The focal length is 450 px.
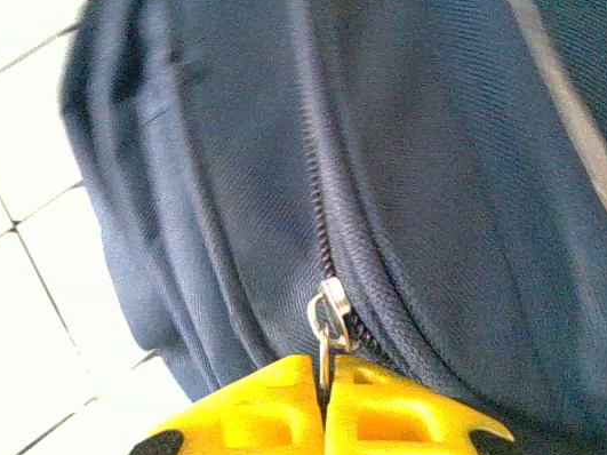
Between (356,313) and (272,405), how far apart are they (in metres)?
0.029

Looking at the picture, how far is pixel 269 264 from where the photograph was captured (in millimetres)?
109

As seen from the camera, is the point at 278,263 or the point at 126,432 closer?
the point at 278,263

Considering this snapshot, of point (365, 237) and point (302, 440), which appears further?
point (365, 237)

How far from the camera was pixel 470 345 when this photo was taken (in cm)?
8.9

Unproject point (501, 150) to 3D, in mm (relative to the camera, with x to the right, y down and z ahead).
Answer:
(45, -18, 101)

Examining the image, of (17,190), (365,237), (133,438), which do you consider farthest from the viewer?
(17,190)

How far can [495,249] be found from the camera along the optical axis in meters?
0.097

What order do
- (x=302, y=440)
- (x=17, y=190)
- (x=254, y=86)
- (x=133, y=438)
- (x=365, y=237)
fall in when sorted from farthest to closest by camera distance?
(x=17, y=190)
(x=133, y=438)
(x=254, y=86)
(x=365, y=237)
(x=302, y=440)

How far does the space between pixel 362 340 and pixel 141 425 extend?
14.2cm

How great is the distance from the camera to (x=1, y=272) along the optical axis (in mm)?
225

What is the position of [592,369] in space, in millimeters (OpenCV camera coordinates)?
(58, 28, 89)

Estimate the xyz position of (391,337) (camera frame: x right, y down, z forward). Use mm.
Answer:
(18, 22, 90)

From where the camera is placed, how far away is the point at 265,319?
108mm

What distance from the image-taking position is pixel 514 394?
8.9cm

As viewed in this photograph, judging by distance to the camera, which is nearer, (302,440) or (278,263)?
(302,440)

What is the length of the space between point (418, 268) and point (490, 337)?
0.066 feet

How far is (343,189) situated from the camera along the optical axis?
94mm

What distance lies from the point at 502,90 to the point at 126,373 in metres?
0.185

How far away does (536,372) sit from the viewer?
0.091m

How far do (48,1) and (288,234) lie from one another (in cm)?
27.6

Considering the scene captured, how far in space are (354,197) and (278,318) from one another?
3.5 centimetres

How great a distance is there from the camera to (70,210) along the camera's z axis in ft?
0.758
